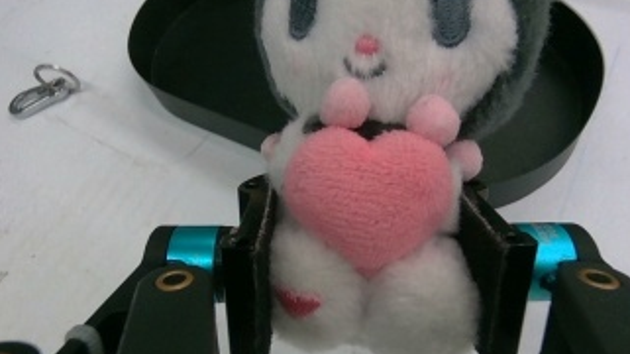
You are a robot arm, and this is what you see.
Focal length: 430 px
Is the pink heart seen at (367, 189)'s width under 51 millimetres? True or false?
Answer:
true
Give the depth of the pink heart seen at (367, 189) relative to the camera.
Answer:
75 millimetres
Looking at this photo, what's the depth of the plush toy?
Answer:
75 millimetres
